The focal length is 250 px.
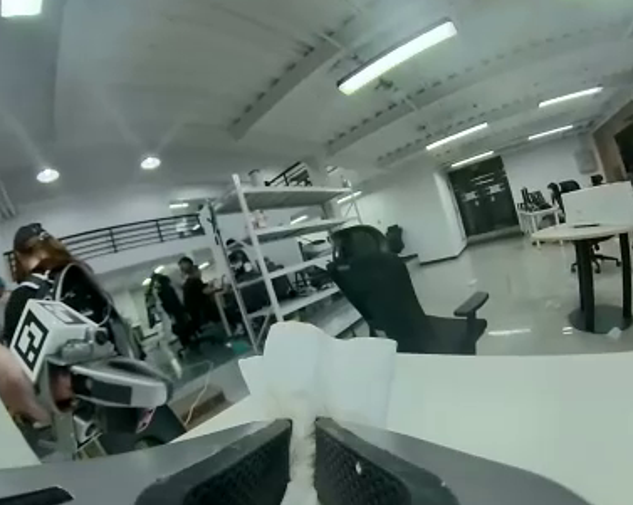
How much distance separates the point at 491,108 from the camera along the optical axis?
3989mm

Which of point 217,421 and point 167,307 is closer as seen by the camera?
point 217,421

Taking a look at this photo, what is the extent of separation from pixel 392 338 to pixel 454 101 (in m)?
4.321

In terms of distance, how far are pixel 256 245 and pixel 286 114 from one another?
77.33 inches

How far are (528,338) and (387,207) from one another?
465.3cm

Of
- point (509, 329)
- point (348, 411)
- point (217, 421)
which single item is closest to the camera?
point (348, 411)

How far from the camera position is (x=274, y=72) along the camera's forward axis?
7.860 ft

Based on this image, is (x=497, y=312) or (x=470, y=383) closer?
(x=470, y=383)

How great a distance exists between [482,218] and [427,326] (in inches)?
227.34

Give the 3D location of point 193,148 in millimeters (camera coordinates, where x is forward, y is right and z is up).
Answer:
(3151, -1598, 1436)

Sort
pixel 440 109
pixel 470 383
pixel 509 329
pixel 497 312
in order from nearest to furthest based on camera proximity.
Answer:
1. pixel 470 383
2. pixel 509 329
3. pixel 497 312
4. pixel 440 109

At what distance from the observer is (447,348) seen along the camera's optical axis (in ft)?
3.420

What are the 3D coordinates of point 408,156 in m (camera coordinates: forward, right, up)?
(5.326, 1.970, 2.091)

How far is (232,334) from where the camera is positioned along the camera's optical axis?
3503mm

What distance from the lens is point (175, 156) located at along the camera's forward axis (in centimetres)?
312.5

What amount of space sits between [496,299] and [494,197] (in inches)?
150.68

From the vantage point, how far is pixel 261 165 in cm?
419.1

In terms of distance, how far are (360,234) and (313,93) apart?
261.4 centimetres

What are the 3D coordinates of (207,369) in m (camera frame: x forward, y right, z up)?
(2.323, -1.147, -1.204)

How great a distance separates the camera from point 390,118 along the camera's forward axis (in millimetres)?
3739

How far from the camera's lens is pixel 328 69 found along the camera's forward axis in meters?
2.530

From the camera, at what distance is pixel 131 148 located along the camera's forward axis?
8.470 feet

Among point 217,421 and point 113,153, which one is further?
point 113,153
